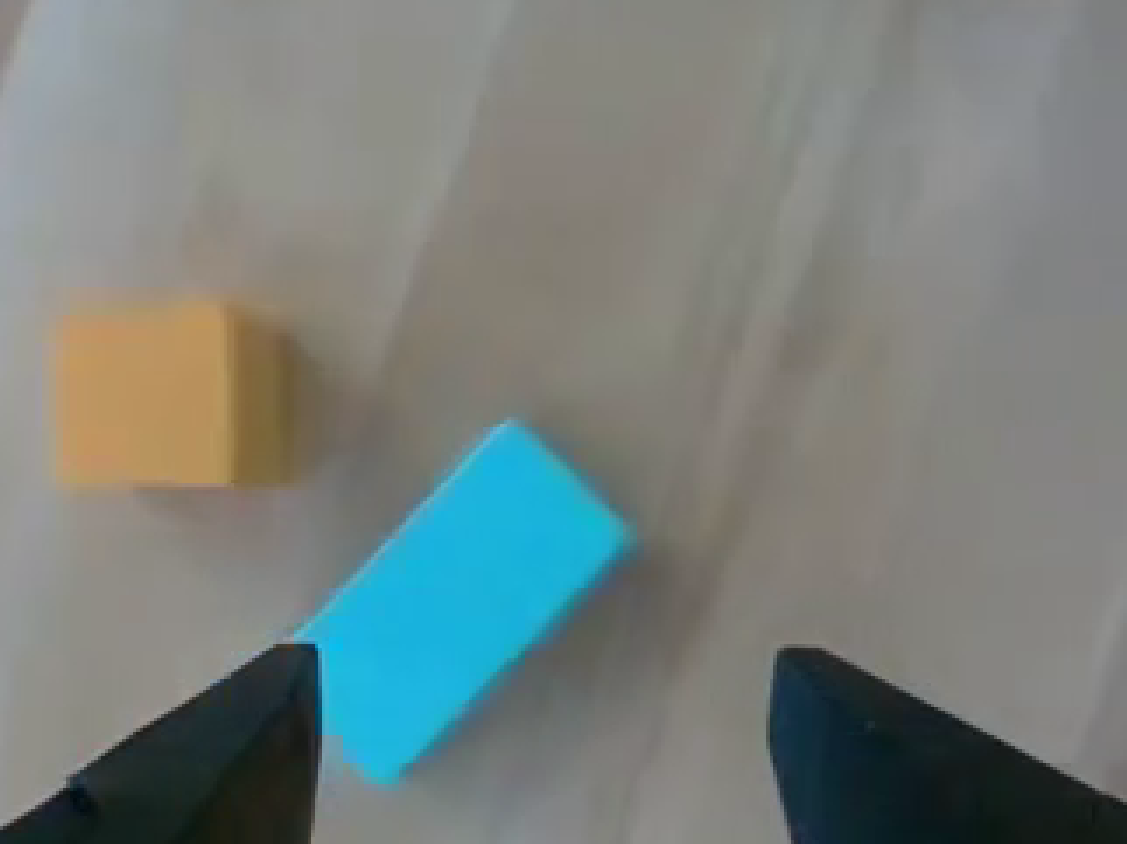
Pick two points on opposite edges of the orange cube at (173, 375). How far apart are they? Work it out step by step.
True span ≈ 3.0 cm
Edges: (173, 299), (173, 488)
Apparent span = 488 − 299 = 189 px
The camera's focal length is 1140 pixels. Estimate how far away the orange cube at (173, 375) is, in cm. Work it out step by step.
Depth = focal length × true span ÷ apparent span = 1140 × 3.0 ÷ 189 = 18.1 cm
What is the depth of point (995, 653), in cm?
19.3
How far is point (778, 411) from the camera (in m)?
0.20
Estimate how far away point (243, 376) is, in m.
0.18
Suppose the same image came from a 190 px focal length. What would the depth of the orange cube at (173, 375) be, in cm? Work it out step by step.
Depth = focal length × true span ÷ apparent span = 190 × 3.0 ÷ 189 = 3.0 cm
